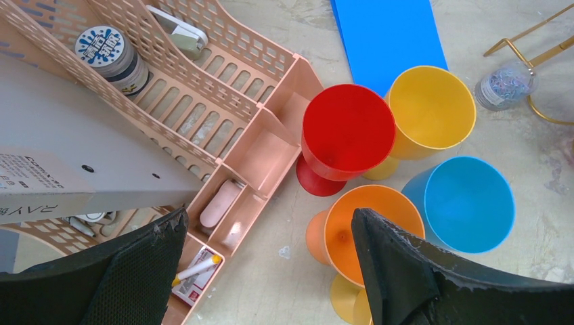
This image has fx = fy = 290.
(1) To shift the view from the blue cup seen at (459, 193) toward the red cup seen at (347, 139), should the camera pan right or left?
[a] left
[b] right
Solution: [a] left
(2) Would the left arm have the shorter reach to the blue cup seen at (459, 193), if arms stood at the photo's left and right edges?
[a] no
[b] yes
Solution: [a] no
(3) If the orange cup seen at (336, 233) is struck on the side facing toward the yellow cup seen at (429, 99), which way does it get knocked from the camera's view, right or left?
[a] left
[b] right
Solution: [a] left
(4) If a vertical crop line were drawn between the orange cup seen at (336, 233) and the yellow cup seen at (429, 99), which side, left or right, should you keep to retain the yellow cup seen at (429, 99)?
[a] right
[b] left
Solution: [a] right
